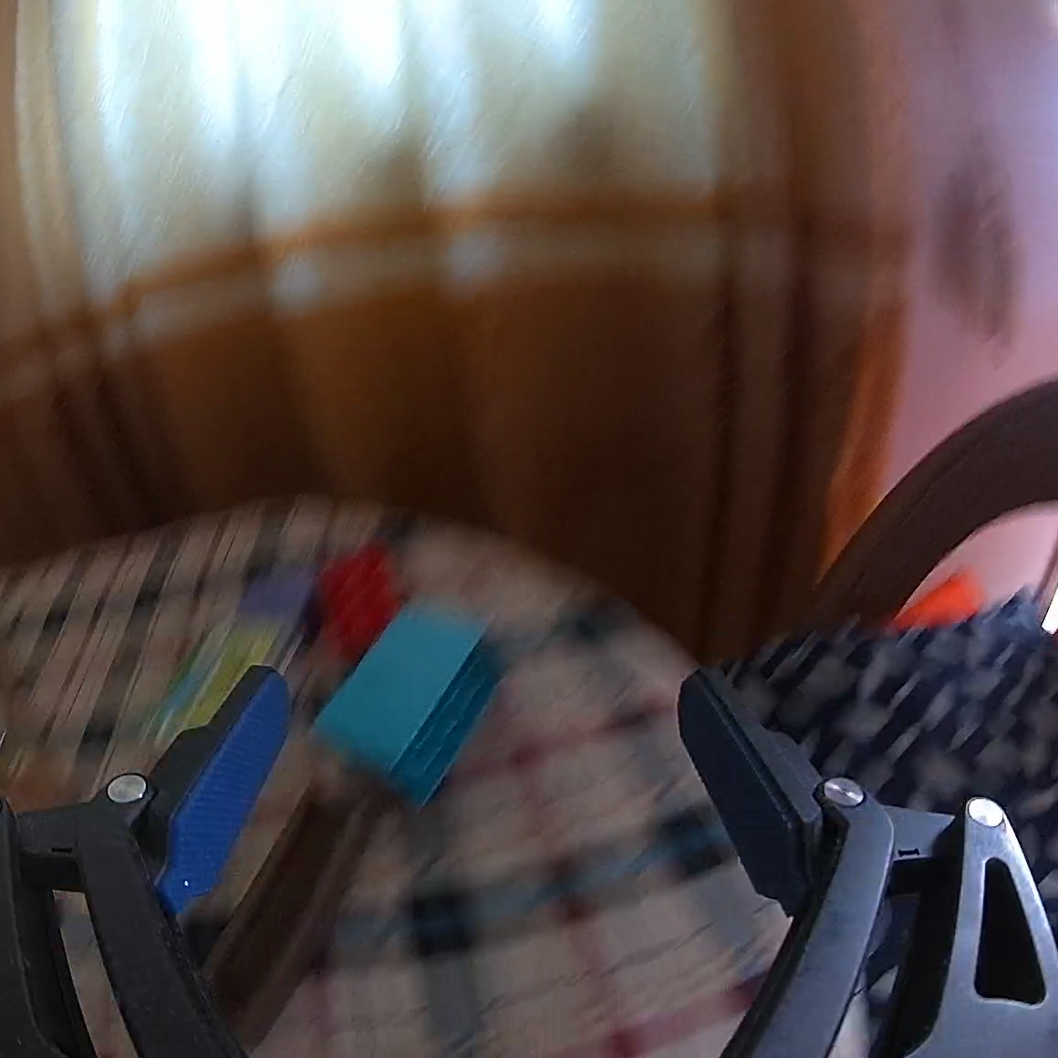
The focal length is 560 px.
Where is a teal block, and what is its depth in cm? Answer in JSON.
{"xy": [417, 705], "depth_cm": 18.5}
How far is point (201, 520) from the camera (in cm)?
53.5
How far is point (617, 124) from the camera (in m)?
0.348
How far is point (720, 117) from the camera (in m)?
0.269
